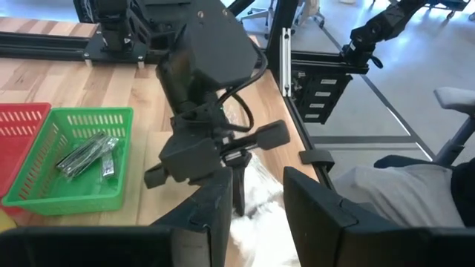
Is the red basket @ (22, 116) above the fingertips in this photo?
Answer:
Yes.
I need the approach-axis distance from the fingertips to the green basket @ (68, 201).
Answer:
Along the gripper's pointing direction, the green basket @ (68, 201) lies ahead of the fingertips by 12.3 centimeters.
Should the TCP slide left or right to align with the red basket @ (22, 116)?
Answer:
Aligning the TCP with the red basket @ (22, 116) requires a shift to the left.
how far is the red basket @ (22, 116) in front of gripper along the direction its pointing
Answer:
In the gripper's forward direction, the gap from the tips to the red basket @ (22, 116) measures 23.3 centimeters.
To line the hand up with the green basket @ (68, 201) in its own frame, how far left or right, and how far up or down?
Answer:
To line the gripper up with the green basket @ (68, 201) in its own frame, it should move 19.7 centimeters to the left and 10.1 centimeters down.
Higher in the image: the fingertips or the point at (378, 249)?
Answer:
In the image, the fingertips appear higher than the point at (378, 249).
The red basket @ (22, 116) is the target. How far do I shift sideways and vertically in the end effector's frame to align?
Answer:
Aligning the claw with the red basket @ (22, 116) in gripper coordinates takes 32.2 centimeters to the left and 3.4 centimeters down.
